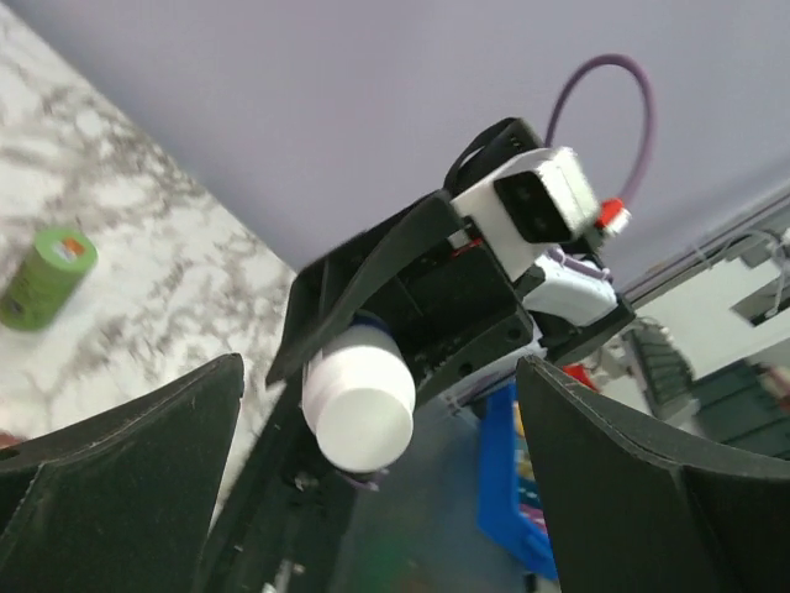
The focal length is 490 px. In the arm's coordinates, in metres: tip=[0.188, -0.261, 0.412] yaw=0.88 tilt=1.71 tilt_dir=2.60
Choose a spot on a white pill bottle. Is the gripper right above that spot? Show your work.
White pill bottle: at (358, 389)
Going straight down, the gripper lands: below the picture
Offset right in the picture ≈ 0.019 m
Offset up in the picture ≈ 0.020 m
Picture right, in the arm's axes = (cos(yaw), sin(yaw)) = (cos(0.88), sin(0.88)) = (0.637, 0.771)
Picture up, in the arm's axes = (-sin(yaw), cos(yaw)) = (-0.771, 0.637)
Move = offset right * picture right + offset up * picture up = 0.019 * (0.637, 0.771) + 0.020 * (-0.771, 0.637) = (-0.003, 0.027) m
New position = tip + move = (0.188, -0.261) + (-0.003, 0.027) = (0.185, -0.234) m
Distance to move = sqrt((-0.003)^2 + 0.027^2) = 0.027 m
Lined up (within 0.02 m)? 0.027 >= 0.02, so no
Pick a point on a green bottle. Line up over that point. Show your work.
Green bottle: at (62, 256)
Going straight down, the gripper lands: below the picture
Offset right in the picture ≈ -0.115 m
Offset up in the picture ≈ 0.244 m
Picture right, in the arm's axes = (cos(yaw), sin(yaw)) = (cos(0.88), sin(0.88)) = (0.637, 0.771)
Picture up, in the arm's axes = (-sin(yaw), cos(yaw)) = (-0.771, 0.637)
Move = offset right * picture right + offset up * picture up = -0.115 * (0.637, 0.771) + 0.244 * (-0.771, 0.637) = (-0.261, 0.067) m
New position = tip + move = (0.188, -0.261) + (-0.261, 0.067) = (-0.073, -0.194) m
Distance to move = sqrt((-0.261)^2 + 0.067^2) = 0.269 m
Lined up to begin with (within 0.02 m)? 0.269 >= 0.02, so no
